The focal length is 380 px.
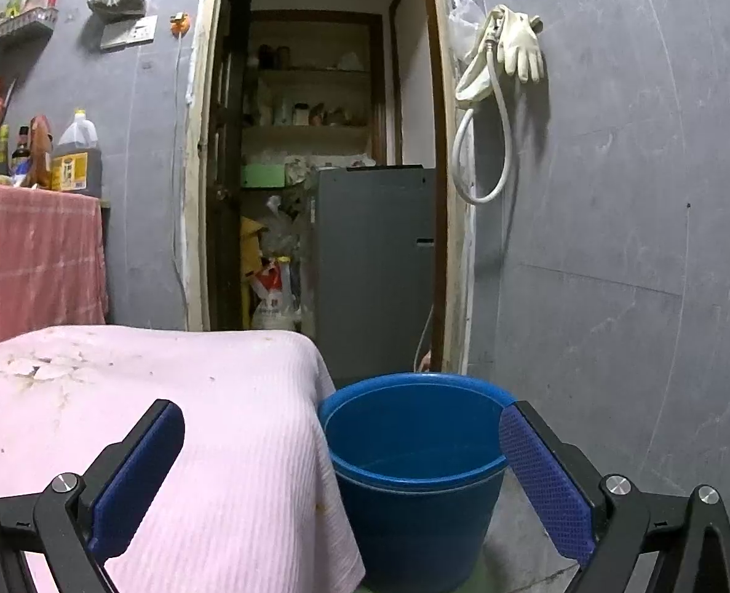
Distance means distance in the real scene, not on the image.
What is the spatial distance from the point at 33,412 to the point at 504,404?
1.725 feet

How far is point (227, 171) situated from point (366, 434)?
1.478 m

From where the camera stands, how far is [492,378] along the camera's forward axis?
3.537 feet

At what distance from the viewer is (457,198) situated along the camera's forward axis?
100.1cm

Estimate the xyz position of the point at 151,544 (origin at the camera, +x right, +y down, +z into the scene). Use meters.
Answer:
(-0.105, 0.127, 0.138)

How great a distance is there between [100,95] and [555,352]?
1.332 m

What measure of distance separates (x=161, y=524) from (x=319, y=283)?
117.4 centimetres

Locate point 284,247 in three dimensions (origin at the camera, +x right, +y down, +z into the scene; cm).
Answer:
(-41.3, -25.2, 190.9)

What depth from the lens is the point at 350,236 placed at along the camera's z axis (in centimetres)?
131.1

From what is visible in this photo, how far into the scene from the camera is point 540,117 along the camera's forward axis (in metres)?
0.775

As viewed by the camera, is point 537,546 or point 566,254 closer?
point 537,546

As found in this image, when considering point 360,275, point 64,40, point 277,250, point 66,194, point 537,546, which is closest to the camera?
point 537,546

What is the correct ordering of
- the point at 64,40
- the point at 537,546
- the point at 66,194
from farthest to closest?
the point at 64,40, the point at 66,194, the point at 537,546

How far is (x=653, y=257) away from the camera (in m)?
0.507

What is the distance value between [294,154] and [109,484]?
88.21 inches

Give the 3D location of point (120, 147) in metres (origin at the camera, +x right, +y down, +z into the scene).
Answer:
(-0.626, -0.388, 0.772)

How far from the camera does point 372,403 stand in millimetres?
553

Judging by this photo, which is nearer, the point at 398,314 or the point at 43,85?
the point at 43,85

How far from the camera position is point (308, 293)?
1551 mm

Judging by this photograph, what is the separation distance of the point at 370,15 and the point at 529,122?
1811 millimetres

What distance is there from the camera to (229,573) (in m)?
0.142

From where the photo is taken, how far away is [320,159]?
2.132 metres

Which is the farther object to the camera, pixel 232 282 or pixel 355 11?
pixel 355 11
